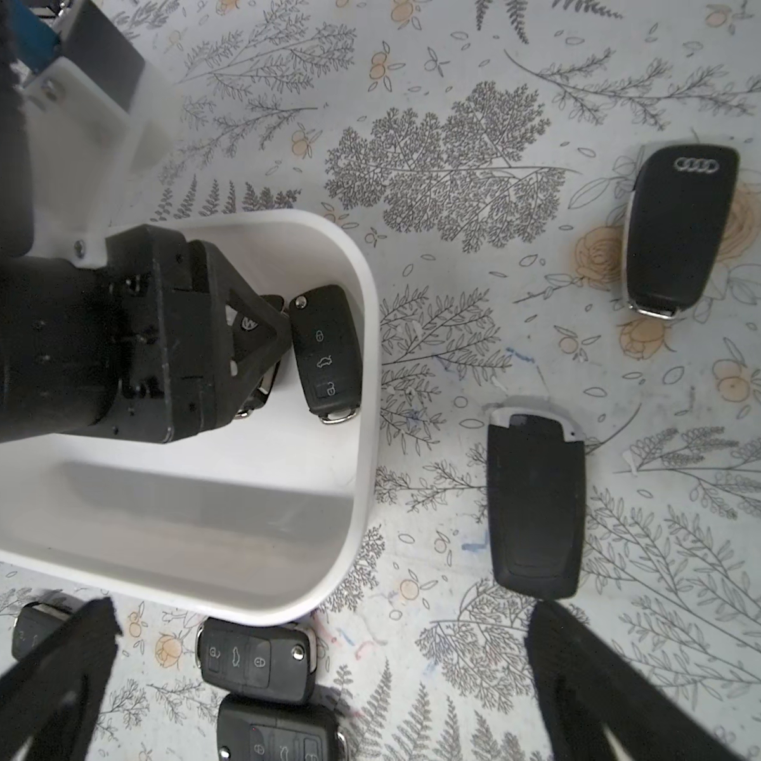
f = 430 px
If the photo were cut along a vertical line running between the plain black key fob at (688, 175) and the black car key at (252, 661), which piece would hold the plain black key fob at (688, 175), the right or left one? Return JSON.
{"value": "right"}
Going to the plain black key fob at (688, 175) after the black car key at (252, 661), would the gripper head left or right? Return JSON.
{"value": "right"}
